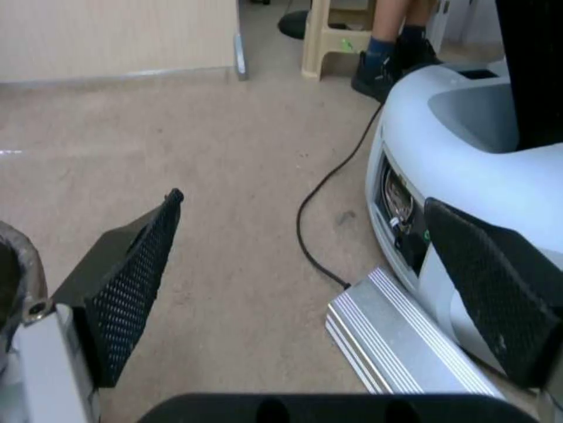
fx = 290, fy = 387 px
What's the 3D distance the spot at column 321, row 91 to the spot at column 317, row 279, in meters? 0.753 meters
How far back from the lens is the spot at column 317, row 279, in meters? 0.553 meters
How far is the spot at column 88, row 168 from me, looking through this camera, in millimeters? 777 millimeters
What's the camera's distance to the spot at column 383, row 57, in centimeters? 104.7 centimeters
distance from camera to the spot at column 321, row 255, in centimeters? 59.4 centimeters
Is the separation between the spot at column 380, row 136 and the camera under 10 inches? No
